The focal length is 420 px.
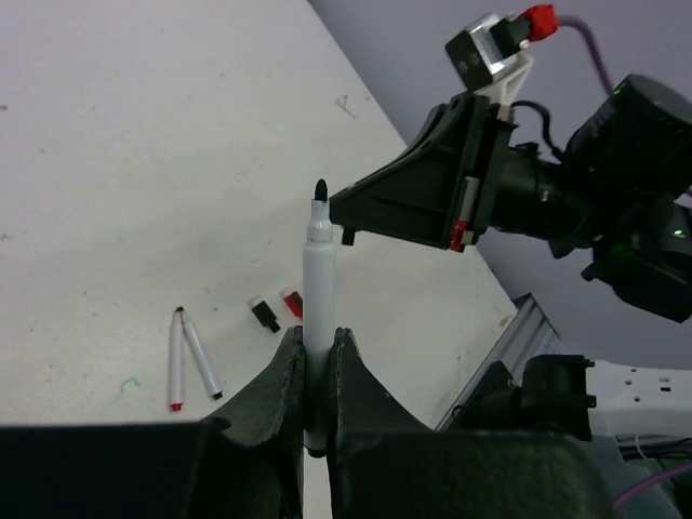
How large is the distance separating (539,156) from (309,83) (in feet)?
1.47

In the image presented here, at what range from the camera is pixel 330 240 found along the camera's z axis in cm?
11.8

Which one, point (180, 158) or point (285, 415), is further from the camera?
point (180, 158)

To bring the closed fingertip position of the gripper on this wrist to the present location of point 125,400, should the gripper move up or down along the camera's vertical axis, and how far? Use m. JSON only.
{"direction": "down", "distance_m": 0.082}

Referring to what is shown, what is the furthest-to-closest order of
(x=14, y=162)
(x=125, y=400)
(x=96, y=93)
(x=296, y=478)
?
(x=96, y=93), (x=14, y=162), (x=125, y=400), (x=296, y=478)

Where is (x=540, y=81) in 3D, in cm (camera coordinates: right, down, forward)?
(27.7, -26.8, 61.8)

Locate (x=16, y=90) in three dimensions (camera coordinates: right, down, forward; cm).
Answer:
(-30.0, -15.4, 37.2)

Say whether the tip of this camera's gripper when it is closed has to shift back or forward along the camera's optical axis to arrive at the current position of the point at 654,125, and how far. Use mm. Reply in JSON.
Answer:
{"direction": "forward", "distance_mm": 88}

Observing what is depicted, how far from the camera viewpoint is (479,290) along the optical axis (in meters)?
0.68

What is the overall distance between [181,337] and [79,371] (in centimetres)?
7.7

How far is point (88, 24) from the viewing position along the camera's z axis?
446 mm

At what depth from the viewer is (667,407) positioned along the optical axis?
0.38 metres

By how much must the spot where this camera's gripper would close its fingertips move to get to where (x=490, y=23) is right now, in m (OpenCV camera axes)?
(0.096, -0.177, 0.118)

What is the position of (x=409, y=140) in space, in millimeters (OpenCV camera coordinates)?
(103, -225, 770)

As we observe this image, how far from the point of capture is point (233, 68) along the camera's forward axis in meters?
0.55

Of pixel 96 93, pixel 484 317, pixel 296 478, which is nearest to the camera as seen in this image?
pixel 296 478

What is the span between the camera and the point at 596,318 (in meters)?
0.70

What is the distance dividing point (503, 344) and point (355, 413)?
622 mm

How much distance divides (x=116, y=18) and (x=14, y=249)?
1.007ft

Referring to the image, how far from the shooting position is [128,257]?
1.209ft

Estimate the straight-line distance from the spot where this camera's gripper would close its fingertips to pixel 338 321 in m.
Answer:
0.33

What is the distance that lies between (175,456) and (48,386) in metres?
0.34

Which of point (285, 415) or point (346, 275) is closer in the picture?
point (285, 415)

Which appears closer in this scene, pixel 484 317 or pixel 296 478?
pixel 296 478

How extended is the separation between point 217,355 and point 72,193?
7.46 inches

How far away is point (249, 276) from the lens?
0.43 m

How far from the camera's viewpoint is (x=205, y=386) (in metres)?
0.36
